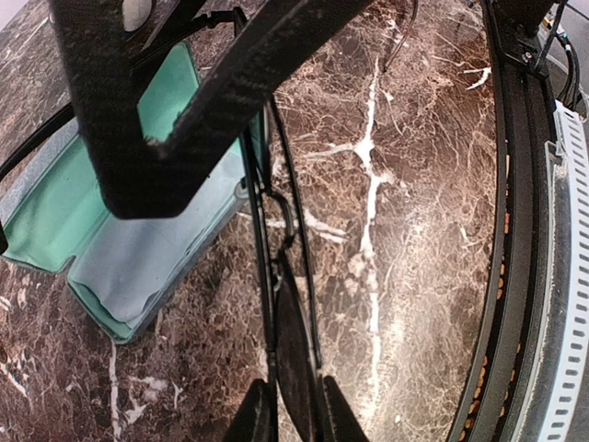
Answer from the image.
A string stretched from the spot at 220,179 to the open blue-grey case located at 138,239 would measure 6.8 cm.
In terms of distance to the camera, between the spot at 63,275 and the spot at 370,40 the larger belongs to the spot at 370,40.
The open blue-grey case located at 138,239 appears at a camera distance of 19.3 cm.
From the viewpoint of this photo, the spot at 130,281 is 18.4 cm away.
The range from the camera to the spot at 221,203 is 20.0 cm.
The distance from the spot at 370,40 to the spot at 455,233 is 19.0 cm.
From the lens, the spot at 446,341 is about 17.8 cm away.
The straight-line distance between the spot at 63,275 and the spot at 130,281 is 6.4 cm.
